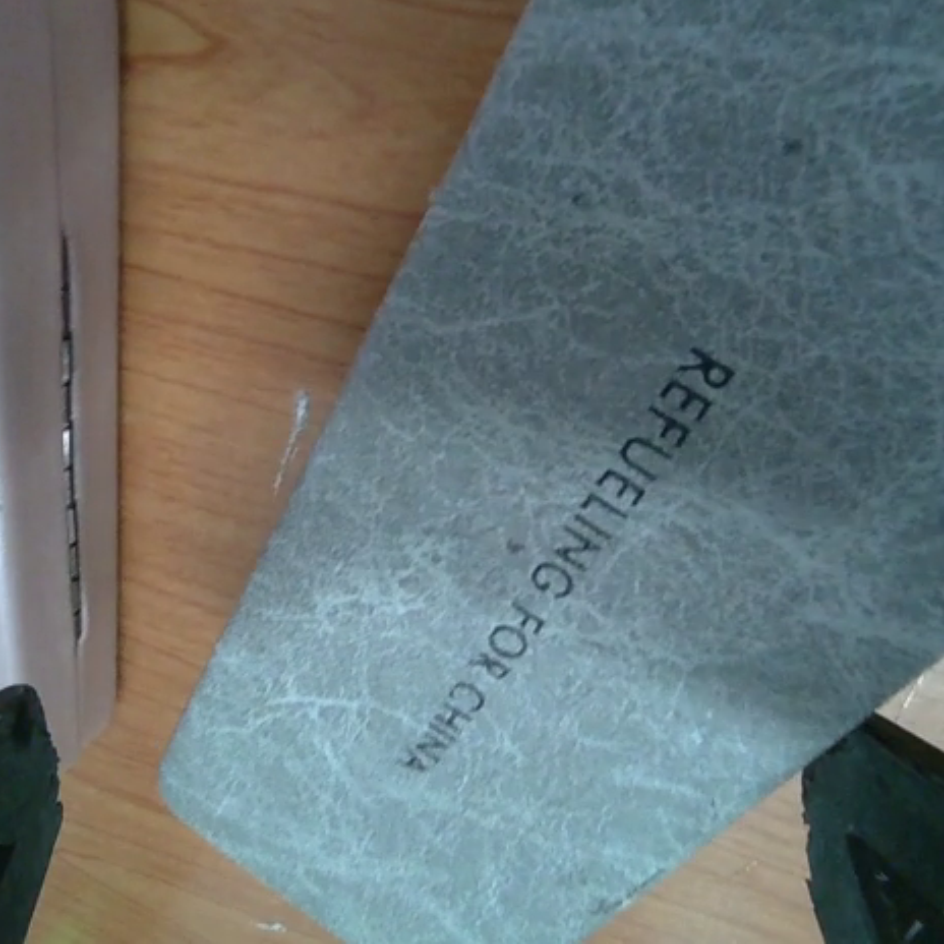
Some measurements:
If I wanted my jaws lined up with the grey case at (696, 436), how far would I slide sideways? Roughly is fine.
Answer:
1 inch to the right.
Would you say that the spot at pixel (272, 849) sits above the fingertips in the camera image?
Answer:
No.
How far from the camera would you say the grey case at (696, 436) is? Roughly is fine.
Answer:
3 inches.
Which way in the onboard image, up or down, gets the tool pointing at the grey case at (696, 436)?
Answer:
Up.
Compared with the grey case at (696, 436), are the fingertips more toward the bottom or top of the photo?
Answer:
The fingertips are nearer the bottom of the photo than the grey case at (696, 436).
